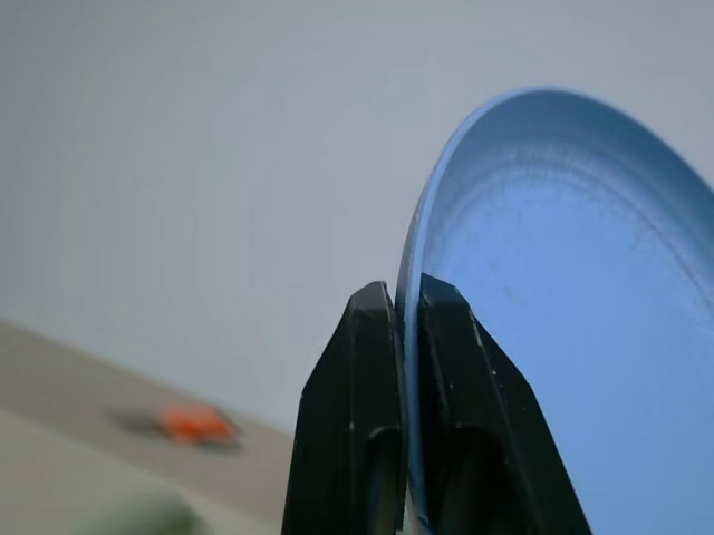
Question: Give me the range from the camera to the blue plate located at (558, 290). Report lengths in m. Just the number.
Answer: 0.148

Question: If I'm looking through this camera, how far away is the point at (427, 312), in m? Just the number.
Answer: 0.075

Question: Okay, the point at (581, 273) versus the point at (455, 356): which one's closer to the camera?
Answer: point at (455, 356)

